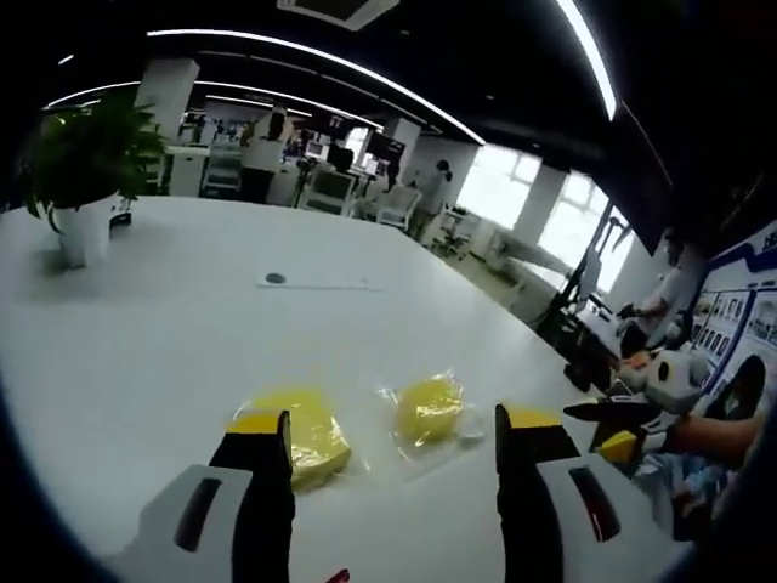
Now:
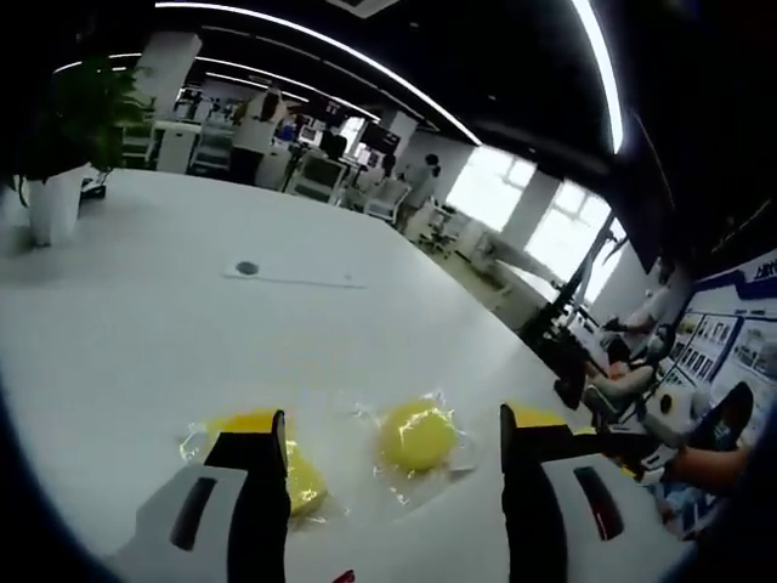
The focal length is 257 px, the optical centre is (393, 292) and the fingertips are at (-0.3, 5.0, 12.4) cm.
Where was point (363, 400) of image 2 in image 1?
[382, 382]
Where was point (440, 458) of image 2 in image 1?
[451, 429]
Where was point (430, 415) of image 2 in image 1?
[440, 391]
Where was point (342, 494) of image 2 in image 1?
[364, 455]
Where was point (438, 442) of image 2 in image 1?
[448, 412]
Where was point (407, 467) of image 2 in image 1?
[420, 436]
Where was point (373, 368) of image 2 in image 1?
[390, 356]
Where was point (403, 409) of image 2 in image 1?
[417, 389]
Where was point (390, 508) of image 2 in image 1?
[406, 469]
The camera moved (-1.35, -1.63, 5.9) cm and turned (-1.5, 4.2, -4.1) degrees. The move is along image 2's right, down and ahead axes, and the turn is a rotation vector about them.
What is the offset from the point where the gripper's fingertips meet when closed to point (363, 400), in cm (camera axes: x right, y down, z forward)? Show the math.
Same point in image 1: (382, 382)
Lens distortion: too large to triangulate
Estimated depth ≈ 29.1 cm
Right of the camera ≈ -3.6 cm
Down from the camera ≈ 13.1 cm
Offset = (right, down, depth) - fingertips = (-3.6, 13.1, 29.1) - (-0.3, 5.0, 12.4) = (-3.3, 8.1, 16.7) cm
If I closed now, would that point be between the fingertips? no
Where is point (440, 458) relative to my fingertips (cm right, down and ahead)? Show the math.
Same point in image 1: (451, 429)
Lens distortion: too large to triangulate
Estimated depth ≈ 22.5 cm
Right of the camera ≈ 4.9 cm
Down from the camera ≈ 17.3 cm
Offset = (right, down, depth) - fingertips = (4.9, 17.3, 22.5) - (-0.3, 5.0, 12.4) = (5.2, 12.3, 10.1) cm
If I closed now, would that point be between the fingertips? no
